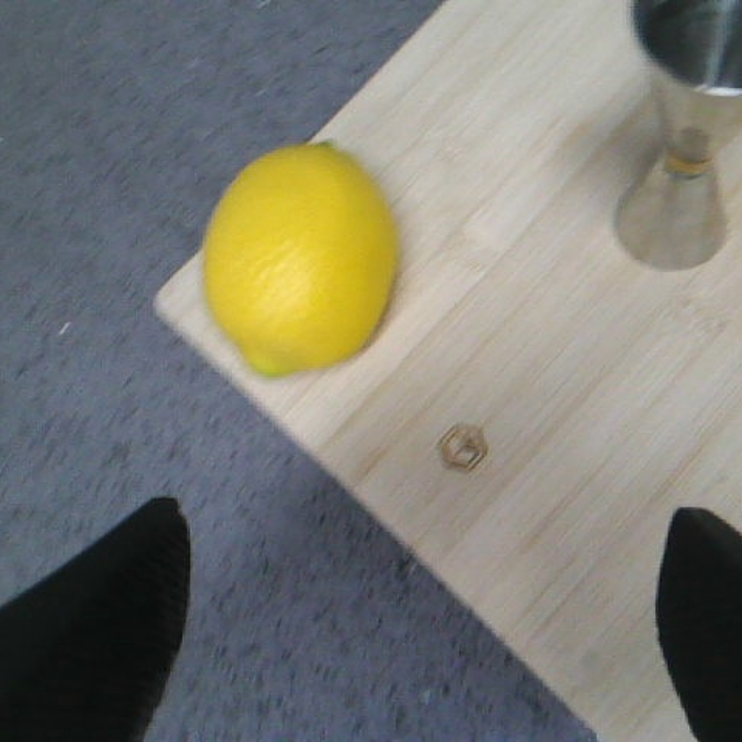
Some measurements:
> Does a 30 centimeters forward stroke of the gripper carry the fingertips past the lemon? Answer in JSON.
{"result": true}
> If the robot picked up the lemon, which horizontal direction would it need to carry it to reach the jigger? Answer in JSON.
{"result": "right"}
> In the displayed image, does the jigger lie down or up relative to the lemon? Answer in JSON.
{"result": "up"}
